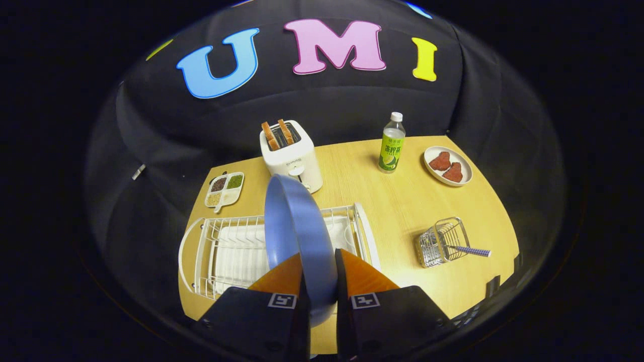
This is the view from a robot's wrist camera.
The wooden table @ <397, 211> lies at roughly 40 cm from the camera.
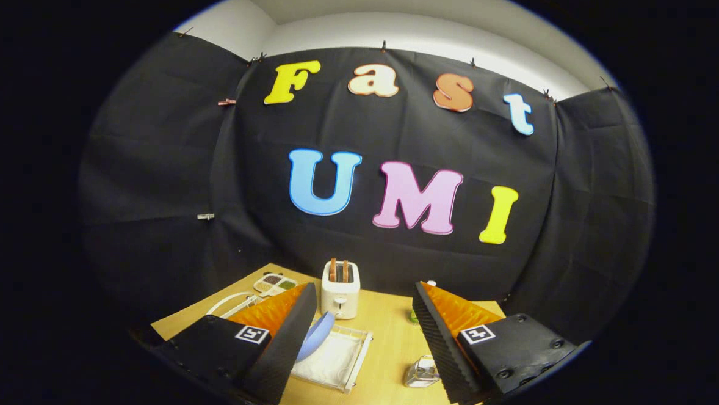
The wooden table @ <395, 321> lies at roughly 58 cm from the camera.
